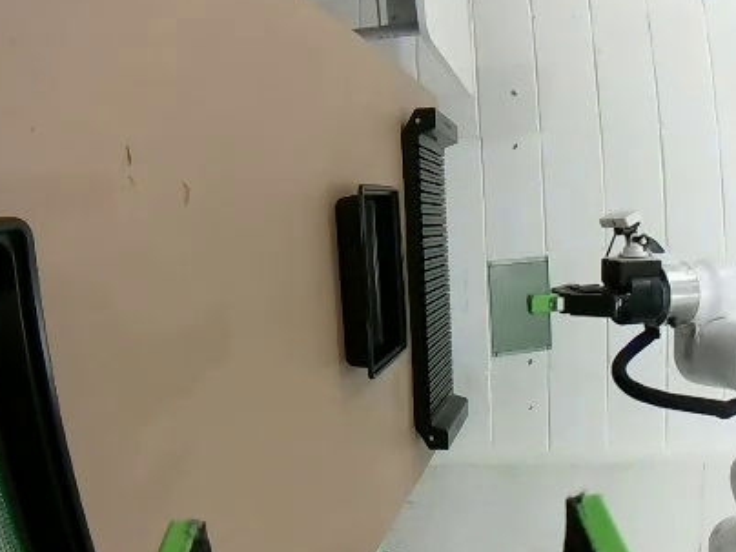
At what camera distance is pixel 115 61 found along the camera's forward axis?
0.316 meters

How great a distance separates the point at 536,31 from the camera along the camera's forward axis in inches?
77.28

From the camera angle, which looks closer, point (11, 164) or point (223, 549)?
point (11, 164)

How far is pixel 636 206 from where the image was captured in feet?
6.316

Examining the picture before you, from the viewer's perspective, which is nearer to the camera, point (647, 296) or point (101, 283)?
point (101, 283)

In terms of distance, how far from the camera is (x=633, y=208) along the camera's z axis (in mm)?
1930

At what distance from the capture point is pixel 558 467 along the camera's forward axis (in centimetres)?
200.2

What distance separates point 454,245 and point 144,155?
1.803 meters

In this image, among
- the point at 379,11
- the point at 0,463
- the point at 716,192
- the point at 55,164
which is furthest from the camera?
the point at 379,11

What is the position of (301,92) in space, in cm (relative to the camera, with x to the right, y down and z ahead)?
(-5.8, -15.8, 55.2)

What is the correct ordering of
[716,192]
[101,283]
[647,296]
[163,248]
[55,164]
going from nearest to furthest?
1. [55,164]
2. [101,283]
3. [163,248]
4. [647,296]
5. [716,192]

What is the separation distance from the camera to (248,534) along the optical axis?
0.438 metres

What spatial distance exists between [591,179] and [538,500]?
1050mm

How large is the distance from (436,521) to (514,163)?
4.004 feet

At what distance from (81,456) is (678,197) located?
1.971 m

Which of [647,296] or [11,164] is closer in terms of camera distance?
[11,164]

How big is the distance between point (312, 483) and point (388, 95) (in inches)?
19.36

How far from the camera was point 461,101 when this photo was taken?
2045 mm

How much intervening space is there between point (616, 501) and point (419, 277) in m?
1.483

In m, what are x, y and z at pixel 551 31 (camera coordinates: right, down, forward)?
(0.571, -0.785, 1.949)

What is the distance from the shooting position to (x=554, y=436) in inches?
80.65

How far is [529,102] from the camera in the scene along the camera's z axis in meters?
1.993

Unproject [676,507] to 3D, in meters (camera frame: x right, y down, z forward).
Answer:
(1.005, 0.749, 1.895)
